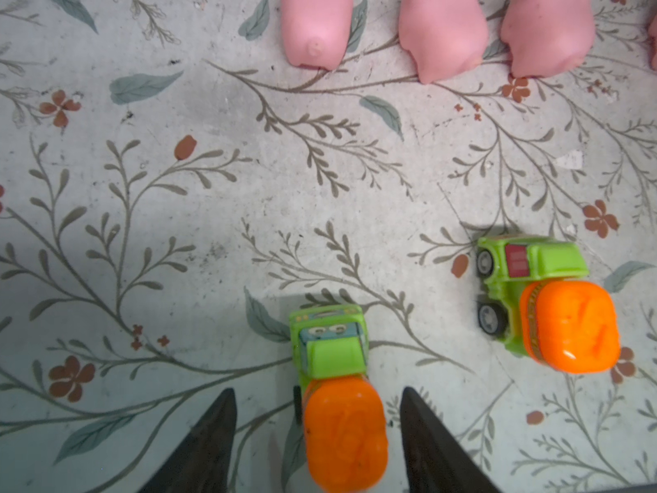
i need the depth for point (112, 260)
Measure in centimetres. about 11cm
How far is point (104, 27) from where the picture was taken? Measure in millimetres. about 120mm
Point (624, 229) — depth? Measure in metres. about 0.14m
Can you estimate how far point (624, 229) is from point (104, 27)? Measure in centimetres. about 26cm
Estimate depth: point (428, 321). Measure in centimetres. about 13cm
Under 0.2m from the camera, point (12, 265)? yes
